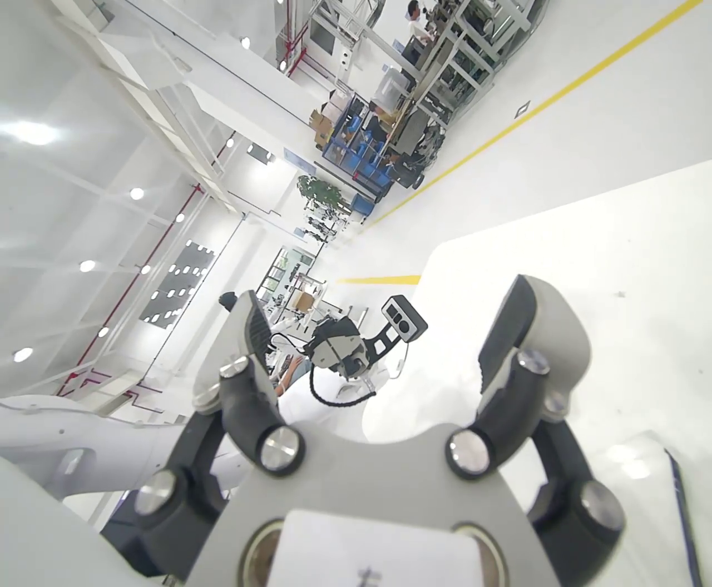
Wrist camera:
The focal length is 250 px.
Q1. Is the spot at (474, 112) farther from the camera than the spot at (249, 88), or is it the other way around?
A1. the spot at (249, 88)

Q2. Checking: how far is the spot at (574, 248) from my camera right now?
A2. ~0.38m

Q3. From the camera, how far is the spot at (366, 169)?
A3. ~5.19m

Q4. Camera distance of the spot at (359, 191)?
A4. ~5.68m

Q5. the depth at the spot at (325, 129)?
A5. ~4.67m

